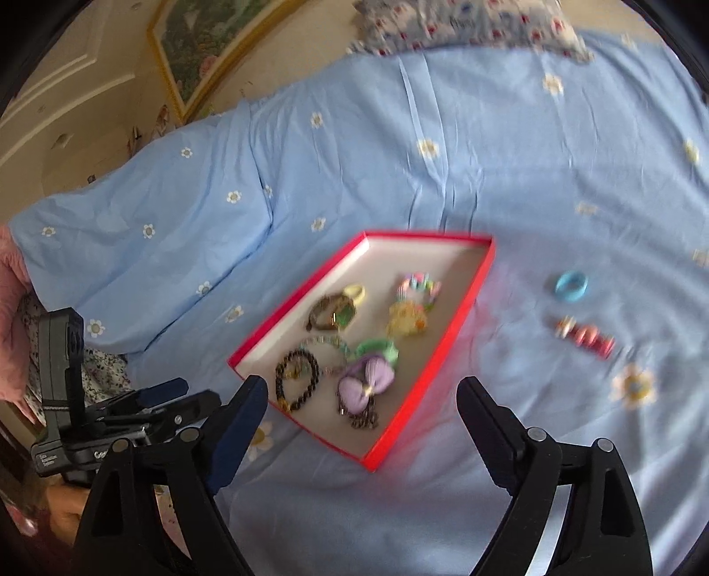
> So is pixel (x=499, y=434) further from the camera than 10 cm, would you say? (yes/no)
no
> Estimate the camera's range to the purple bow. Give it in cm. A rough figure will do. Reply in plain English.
Roughly 21 cm.
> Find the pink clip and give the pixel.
(x=584, y=339)
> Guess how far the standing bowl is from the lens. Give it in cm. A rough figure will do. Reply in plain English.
I don't see the standing bowl anywhere in the frame.
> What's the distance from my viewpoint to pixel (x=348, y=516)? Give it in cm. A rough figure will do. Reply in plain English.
Estimated at 14 cm.
